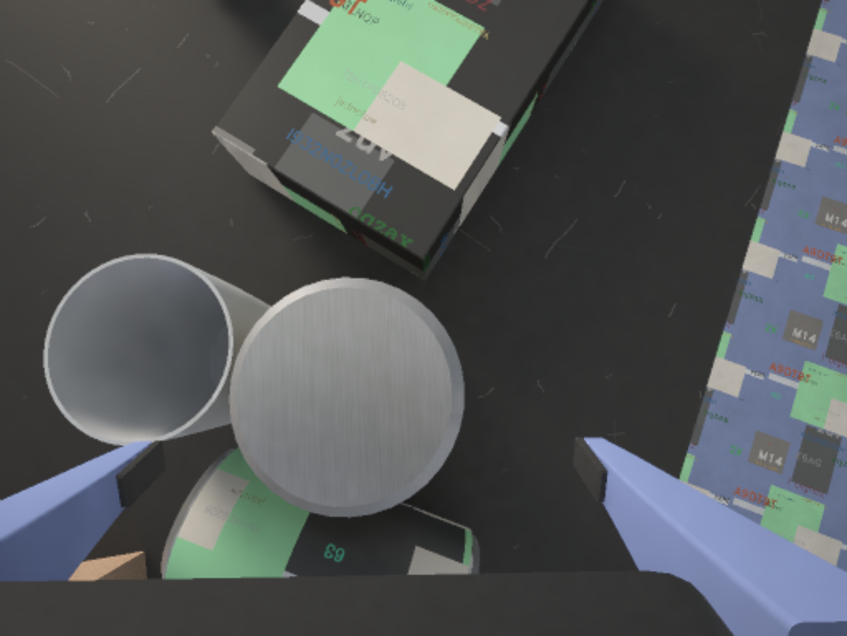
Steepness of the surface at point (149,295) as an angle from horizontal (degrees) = 89°
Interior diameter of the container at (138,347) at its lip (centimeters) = 5.9 centimetres
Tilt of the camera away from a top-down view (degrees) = 8°
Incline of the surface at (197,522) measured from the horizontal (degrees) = 15°
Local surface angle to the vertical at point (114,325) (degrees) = 1°
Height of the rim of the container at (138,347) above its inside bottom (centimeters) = 10.0 centimetres
